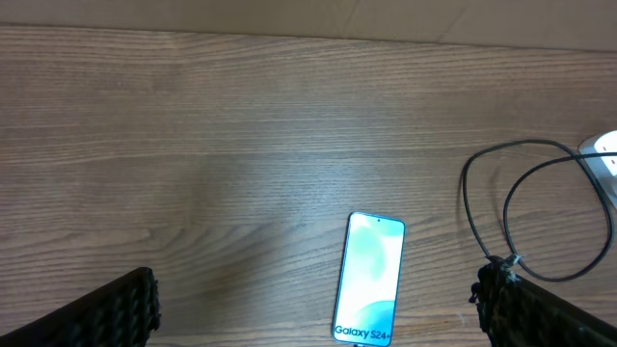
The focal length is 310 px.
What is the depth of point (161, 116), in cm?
39.0
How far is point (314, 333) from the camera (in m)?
0.38
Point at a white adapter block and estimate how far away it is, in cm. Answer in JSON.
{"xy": [601, 144], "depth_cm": 45.2}
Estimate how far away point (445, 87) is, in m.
0.46
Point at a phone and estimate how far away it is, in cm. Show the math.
Location: (362, 327)
Endpoints: (340, 275), (397, 284)
Apparent size = sqrt((397 - 340)^2 + (284 - 275)^2) = 58 px
Actual size ≈ 7.5 cm
Depth = focal length * actual size / apparent size = 310 * 7.5 / 58 = 40.1 cm
